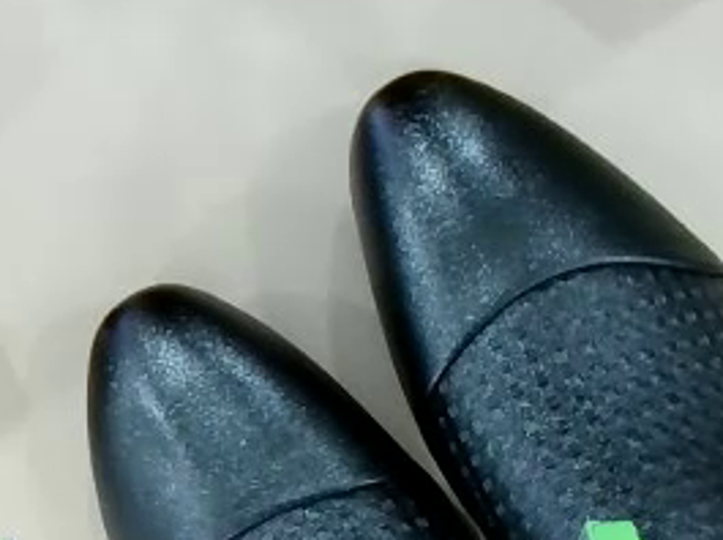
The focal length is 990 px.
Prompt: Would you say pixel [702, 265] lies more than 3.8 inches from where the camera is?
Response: Yes.

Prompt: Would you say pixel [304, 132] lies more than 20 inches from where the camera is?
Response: No.

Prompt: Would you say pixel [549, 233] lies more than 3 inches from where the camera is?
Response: Yes.

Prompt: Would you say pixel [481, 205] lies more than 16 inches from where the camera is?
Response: No.

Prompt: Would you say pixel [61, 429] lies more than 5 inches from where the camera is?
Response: Yes.

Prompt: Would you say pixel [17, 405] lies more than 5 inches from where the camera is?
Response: Yes.

